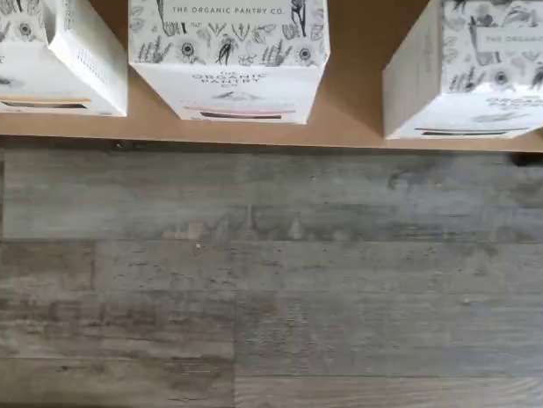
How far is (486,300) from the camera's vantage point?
56.4 centimetres

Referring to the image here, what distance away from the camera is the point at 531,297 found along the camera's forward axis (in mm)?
564

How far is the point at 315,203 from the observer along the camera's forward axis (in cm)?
57.2

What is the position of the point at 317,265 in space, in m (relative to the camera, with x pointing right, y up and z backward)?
(0.050, -0.066, -0.566)

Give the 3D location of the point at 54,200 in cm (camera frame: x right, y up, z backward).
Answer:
(-23.1, 0.4, -57.1)

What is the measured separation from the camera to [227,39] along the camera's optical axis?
323 mm

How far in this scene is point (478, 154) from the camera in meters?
0.575

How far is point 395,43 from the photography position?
1.671ft

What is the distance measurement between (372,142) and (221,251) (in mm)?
195

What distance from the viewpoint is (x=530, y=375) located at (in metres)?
0.558

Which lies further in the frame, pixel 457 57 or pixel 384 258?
pixel 384 258

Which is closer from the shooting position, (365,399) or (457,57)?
(457,57)

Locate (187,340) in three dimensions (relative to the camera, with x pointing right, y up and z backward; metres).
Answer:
(-0.089, -0.144, -0.561)

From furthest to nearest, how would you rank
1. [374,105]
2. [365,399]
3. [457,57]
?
1. [365,399]
2. [374,105]
3. [457,57]

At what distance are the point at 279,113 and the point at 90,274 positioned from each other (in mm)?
275

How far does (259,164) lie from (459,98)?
10.83 inches

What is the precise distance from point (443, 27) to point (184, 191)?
1.092 ft

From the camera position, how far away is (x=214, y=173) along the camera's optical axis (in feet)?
1.884

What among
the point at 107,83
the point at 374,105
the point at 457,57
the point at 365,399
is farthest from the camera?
the point at 365,399

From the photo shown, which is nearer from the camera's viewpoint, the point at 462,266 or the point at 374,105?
the point at 374,105

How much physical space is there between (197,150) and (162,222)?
0.282ft

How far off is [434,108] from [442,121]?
0.164 feet

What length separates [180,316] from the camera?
0.562 metres
